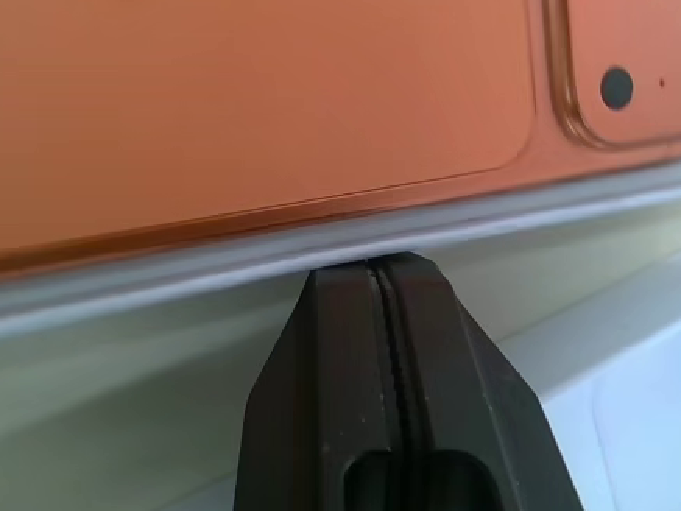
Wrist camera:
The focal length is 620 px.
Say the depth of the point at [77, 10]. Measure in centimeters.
7.1
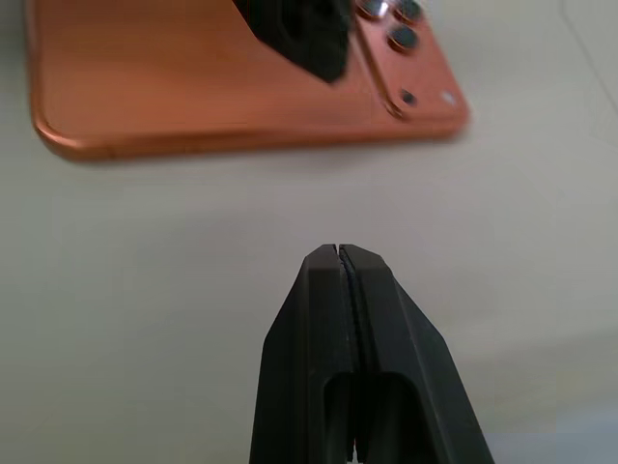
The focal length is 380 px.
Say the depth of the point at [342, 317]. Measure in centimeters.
6.6
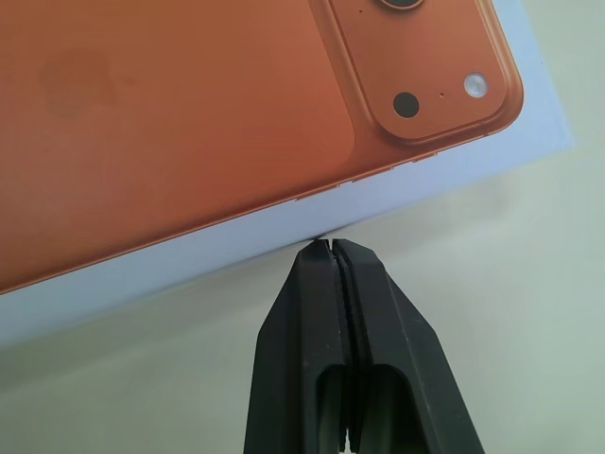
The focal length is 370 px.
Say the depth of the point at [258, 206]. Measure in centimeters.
9.7
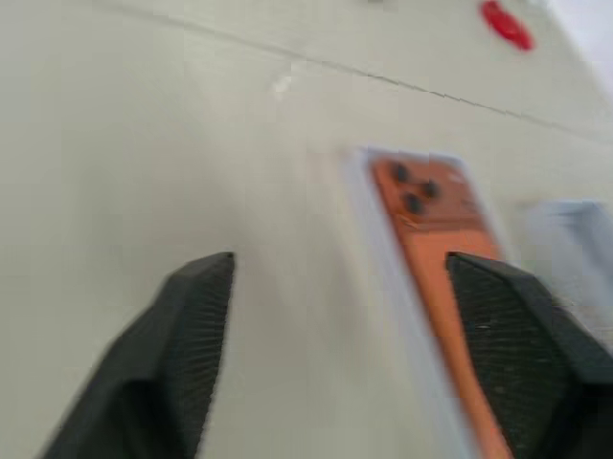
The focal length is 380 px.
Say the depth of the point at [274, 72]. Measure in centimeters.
22.9
